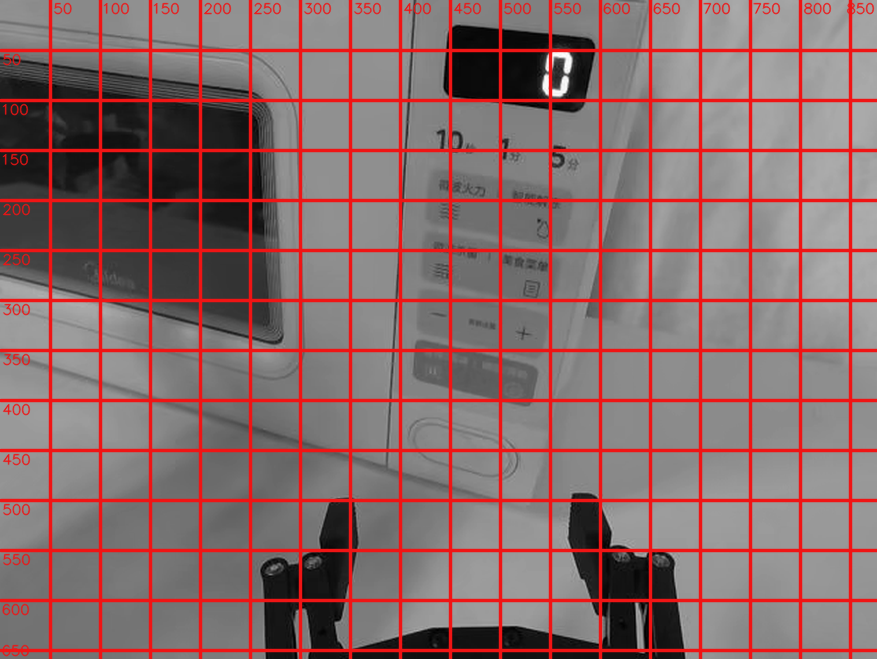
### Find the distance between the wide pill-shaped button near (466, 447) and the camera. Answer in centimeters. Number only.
27.3

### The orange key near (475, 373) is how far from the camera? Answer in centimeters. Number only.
25.2

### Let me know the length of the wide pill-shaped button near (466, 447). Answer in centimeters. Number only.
5.7

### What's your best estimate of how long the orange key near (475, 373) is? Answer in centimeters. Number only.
5.8

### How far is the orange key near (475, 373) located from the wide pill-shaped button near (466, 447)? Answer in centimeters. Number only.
4.5

